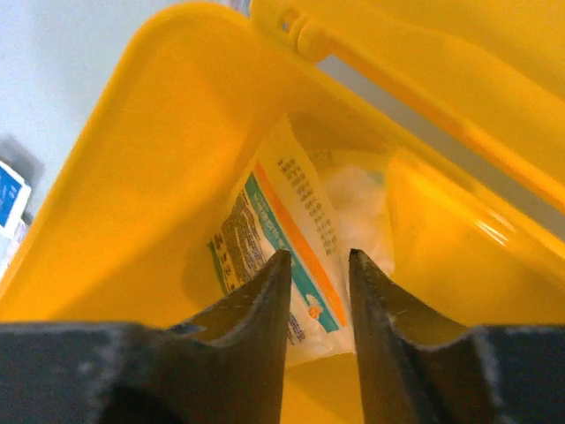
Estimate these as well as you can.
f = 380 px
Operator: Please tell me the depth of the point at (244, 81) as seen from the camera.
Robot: 0.147 metres
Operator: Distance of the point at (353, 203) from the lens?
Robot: 0.169 metres
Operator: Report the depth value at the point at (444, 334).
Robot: 0.066 metres
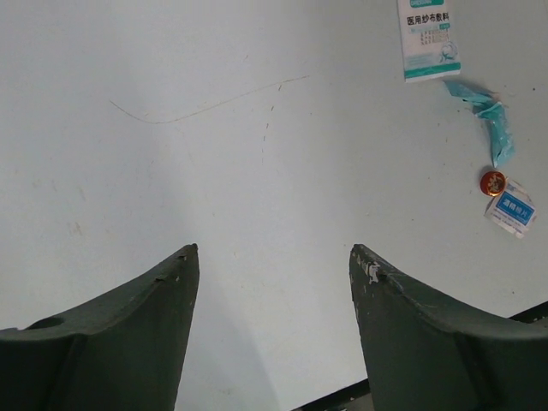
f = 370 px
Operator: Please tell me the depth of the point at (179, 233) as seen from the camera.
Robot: 0.320 metres
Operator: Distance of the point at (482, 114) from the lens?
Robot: 0.365 metres
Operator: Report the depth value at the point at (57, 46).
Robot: 0.279 metres
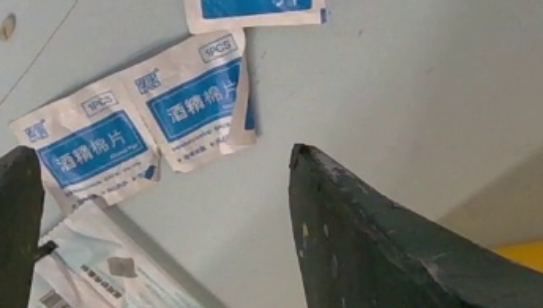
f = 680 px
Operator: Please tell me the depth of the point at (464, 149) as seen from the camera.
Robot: 0.278 metres
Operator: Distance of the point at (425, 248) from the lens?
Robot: 0.094 metres
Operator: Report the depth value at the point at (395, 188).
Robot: 0.283 metres
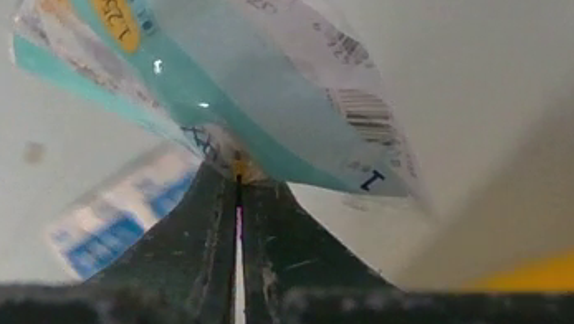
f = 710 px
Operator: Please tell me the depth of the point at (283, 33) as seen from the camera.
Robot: 0.104 metres
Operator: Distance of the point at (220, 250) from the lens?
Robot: 0.092 metres
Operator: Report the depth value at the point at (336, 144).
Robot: 0.109 metres
